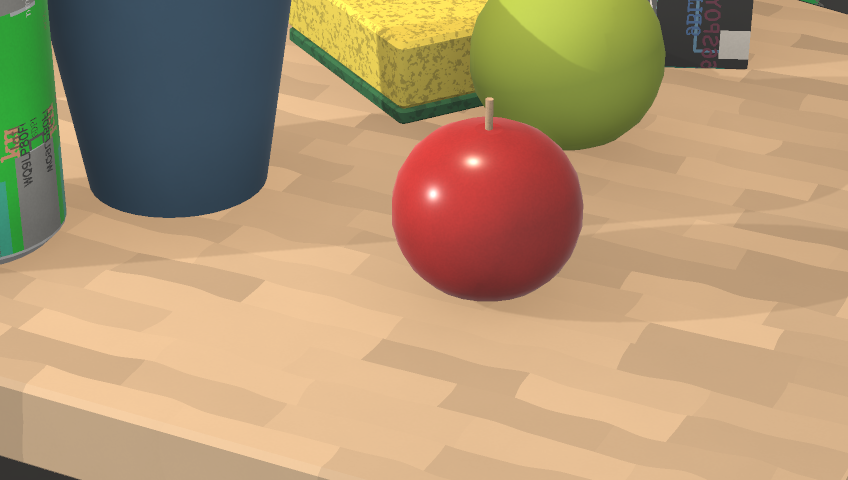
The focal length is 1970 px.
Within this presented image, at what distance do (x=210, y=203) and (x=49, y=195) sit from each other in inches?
2.29

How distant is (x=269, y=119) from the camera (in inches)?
27.24

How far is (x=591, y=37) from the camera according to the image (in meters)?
0.695

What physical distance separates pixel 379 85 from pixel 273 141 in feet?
0.163

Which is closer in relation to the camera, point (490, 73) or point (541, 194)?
point (541, 194)

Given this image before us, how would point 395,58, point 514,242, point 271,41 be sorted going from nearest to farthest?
point 514,242
point 271,41
point 395,58

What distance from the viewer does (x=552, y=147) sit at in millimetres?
620

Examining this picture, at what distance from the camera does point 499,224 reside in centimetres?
60.2

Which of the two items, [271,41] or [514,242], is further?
[271,41]

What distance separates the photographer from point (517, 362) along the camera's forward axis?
1.981 ft

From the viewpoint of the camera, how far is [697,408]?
581mm

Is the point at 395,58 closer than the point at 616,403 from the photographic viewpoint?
No

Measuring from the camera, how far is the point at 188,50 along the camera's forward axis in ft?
2.125

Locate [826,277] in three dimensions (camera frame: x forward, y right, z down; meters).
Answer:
(0.651, 0.133, 0.012)

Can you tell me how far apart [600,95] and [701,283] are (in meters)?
0.088

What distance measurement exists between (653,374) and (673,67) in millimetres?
238

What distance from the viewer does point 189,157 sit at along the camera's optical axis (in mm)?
673

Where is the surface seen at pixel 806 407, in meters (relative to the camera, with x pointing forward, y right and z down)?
(0.582, 0.113, 0.049)

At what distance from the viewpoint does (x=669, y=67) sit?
80.6 centimetres

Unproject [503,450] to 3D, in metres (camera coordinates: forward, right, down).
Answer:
(0.562, 0.023, 0.060)

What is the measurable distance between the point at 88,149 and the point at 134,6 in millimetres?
70

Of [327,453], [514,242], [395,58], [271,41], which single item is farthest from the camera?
[395,58]

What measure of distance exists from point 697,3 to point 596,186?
0.121 m
